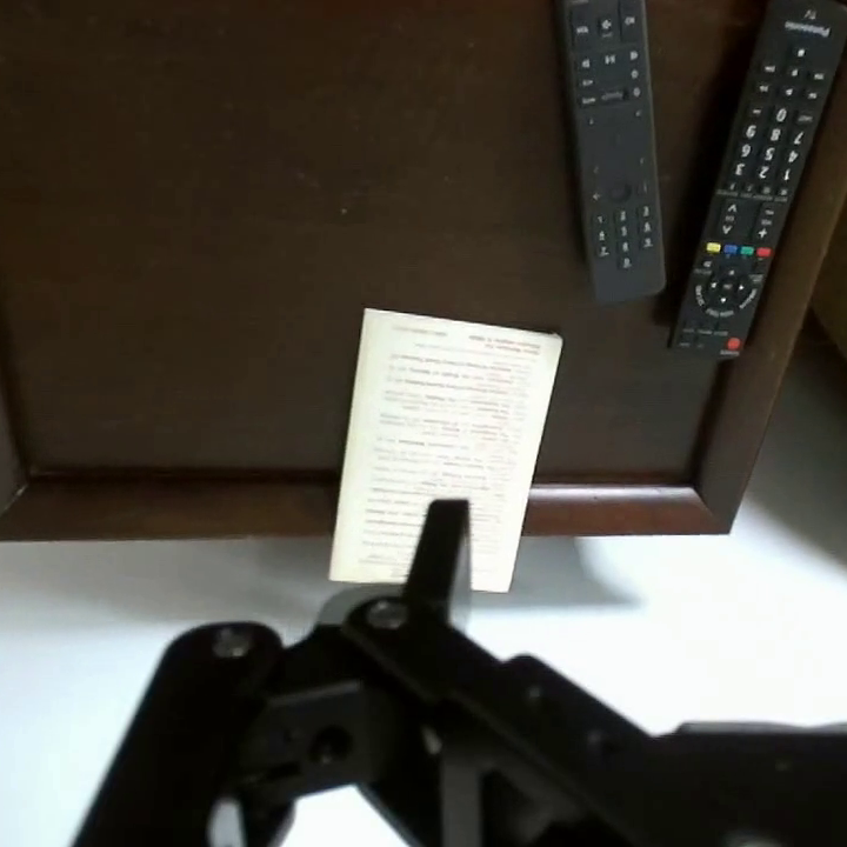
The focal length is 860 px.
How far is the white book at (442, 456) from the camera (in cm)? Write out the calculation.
True size ≈ 12.3 cm
Edge pixels: (346, 443), (533, 469)
Apparent size = √((533 - 346)² + (469 - 443)²) = 189 px
Distance from the camera = focal length × true size / apparent size = 860 × 12.3 / 189 = 56.0 cm
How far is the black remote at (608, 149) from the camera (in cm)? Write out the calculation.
True size ≈ 4.6 cm
Edge pixels: (573, 152), (656, 145)
Apparent size = √((656 - 573)² + (152 - 145)²) = 83 px
Distance from the camera = focal length × true size / apparent size = 860 × 4.6 / 83 = 47.7 cm
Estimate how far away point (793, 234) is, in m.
0.511
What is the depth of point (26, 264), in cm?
47.2
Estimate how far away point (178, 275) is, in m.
0.490
